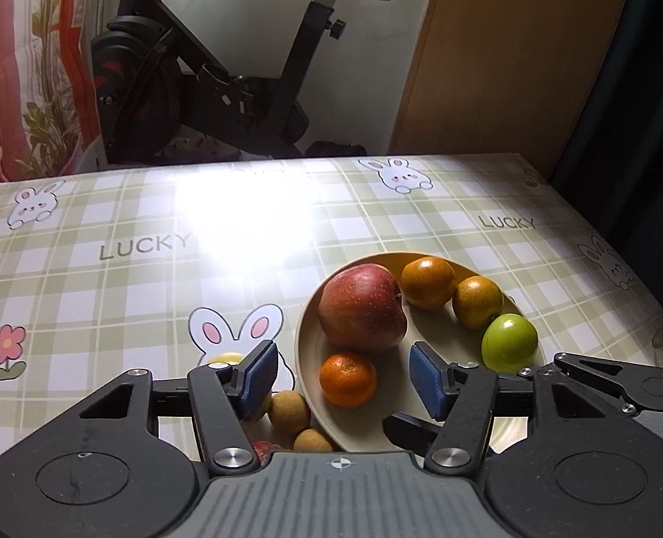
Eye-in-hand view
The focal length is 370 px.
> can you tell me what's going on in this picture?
a gripper with two blue-tipped fingers is over a table with a checked bunny-print cover, where a round plate holds several fruits and a few more round items sit beside it.
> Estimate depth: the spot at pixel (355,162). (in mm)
468 mm
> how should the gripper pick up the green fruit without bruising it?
gently, with a light grip
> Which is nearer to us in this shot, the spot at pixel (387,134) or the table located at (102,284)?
the table located at (102,284)
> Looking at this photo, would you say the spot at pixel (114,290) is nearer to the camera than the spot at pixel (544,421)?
no
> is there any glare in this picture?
yes, there's a bright washed-out patch of glare on the tablecloth.
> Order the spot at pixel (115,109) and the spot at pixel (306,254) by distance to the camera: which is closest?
the spot at pixel (306,254)
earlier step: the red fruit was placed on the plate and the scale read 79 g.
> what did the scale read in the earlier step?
79 g
